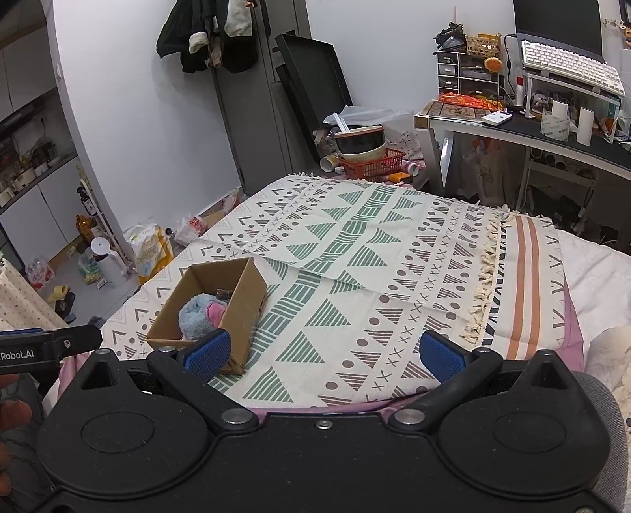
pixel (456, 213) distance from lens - 67.9 cm
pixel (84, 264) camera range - 145.9 cm
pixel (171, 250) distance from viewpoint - 143.6 cm
